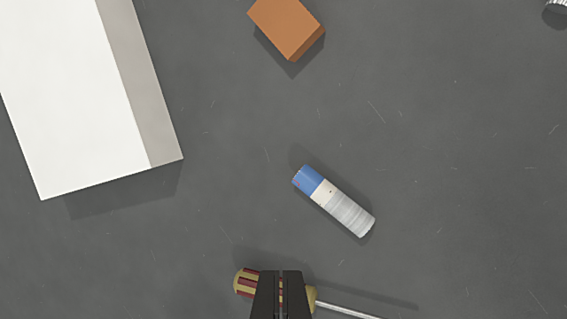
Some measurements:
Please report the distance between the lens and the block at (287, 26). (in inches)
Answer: The camera is 8 in from the block at (287, 26).
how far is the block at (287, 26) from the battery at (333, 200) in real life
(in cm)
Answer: Straight line: 13 cm.
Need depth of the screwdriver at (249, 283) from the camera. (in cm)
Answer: Approximately 26 cm.
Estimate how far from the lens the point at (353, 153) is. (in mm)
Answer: It's about 234 mm away.
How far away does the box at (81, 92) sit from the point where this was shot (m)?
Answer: It's about 0.25 m away.
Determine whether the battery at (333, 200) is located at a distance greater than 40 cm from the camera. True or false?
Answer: False
